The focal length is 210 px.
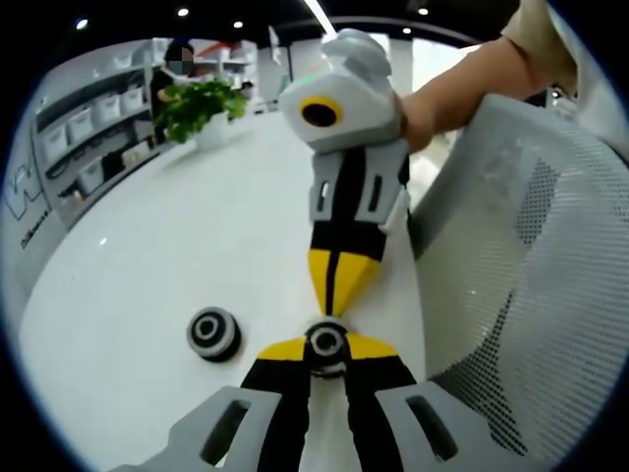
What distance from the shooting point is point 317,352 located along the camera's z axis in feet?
0.381

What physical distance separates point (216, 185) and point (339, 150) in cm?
31.1

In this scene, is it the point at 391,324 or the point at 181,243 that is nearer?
the point at 391,324

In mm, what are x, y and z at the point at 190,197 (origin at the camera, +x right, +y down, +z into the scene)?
(-258, -87, 344)

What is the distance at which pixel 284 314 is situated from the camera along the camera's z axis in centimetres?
16.0

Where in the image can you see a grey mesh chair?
(521, 247)

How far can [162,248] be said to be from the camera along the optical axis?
0.233m

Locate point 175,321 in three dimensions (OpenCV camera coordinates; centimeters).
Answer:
(-13.8, 7.4, 15.1)

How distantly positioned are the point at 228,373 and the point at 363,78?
0.707 ft

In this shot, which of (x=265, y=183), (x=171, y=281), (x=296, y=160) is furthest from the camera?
(x=296, y=160)

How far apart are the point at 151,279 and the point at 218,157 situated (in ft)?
1.530

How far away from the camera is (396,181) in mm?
123

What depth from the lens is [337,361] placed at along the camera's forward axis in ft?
0.371

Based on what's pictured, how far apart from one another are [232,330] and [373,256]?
0.112 metres

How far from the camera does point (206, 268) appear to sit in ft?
0.657

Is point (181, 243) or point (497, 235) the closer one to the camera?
point (497, 235)

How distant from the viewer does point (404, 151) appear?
4.80 inches

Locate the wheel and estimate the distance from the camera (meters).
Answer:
(326, 344), 0.124 meters

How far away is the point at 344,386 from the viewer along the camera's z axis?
11.4 centimetres
